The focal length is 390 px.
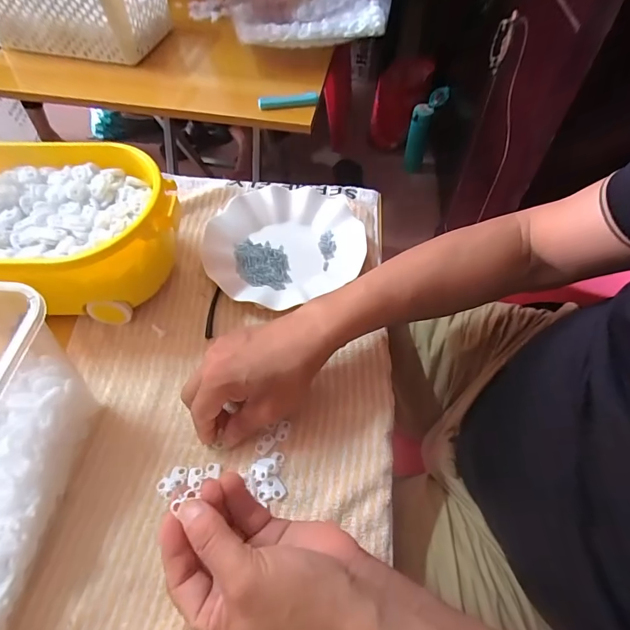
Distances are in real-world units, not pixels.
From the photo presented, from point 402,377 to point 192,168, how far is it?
1117 millimetres

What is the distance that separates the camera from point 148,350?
397mm

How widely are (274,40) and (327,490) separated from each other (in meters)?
0.728

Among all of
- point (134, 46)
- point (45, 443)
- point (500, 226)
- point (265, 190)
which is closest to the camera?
point (45, 443)

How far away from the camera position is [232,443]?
13.23 inches

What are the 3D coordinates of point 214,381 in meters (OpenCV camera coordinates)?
(-0.074, 0.050, 0.290)

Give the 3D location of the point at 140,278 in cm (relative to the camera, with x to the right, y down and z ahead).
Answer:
(-16.9, -3.4, 39.2)

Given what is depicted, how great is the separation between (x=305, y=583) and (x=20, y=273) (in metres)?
0.320

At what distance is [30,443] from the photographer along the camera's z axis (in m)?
0.279

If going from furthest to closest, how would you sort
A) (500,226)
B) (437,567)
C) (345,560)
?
(500,226) > (437,567) > (345,560)

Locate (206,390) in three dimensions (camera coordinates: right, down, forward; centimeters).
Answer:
(-8.0, 5.7, 29.2)

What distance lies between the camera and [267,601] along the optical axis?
0.657 ft

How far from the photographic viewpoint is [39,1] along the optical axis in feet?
2.225

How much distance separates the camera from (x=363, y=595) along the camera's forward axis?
8.42 inches

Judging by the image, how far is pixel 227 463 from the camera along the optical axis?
33.5 centimetres

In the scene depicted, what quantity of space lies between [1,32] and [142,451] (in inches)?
32.70

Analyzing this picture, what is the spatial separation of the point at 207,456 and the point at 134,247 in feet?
0.639

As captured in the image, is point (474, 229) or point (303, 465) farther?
point (474, 229)

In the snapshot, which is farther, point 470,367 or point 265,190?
point 265,190

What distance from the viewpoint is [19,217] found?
39.4cm

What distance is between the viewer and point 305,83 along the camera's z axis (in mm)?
765

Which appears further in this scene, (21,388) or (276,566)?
(21,388)

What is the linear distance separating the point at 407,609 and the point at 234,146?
1250mm
